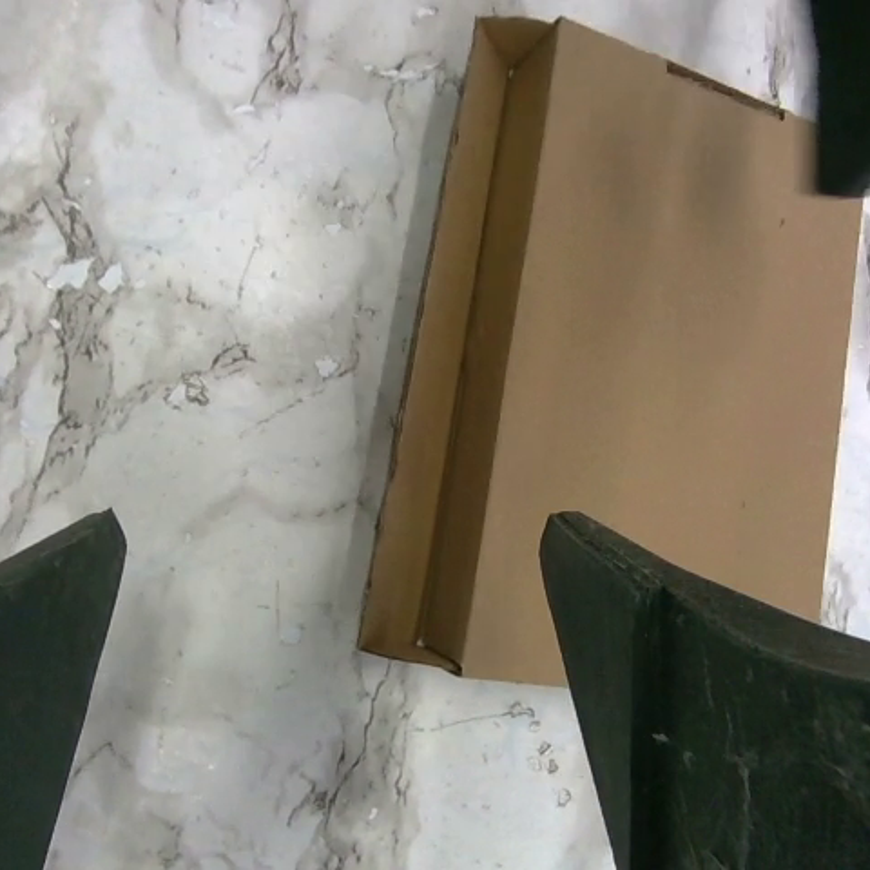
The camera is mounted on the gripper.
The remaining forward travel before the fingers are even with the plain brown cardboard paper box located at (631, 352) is 0.077 m.
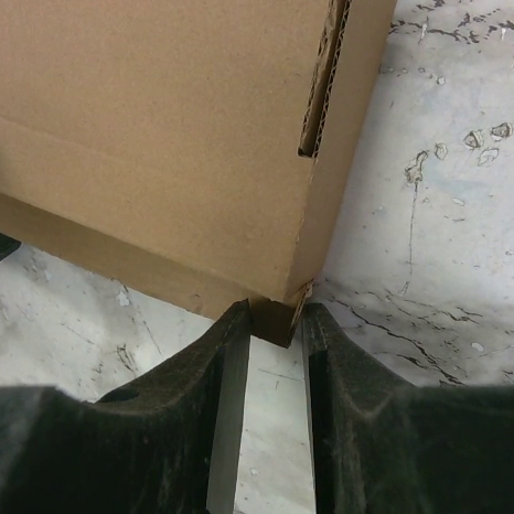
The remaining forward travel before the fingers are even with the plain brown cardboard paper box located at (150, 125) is 0.023 m.
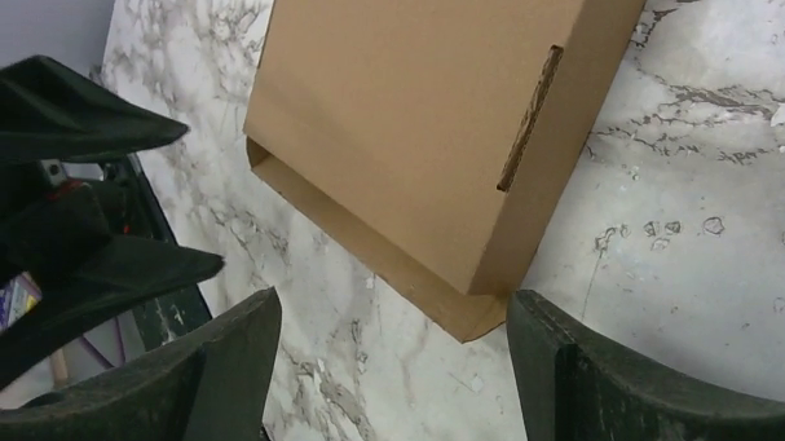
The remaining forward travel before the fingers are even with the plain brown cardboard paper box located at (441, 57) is 0.096 m.
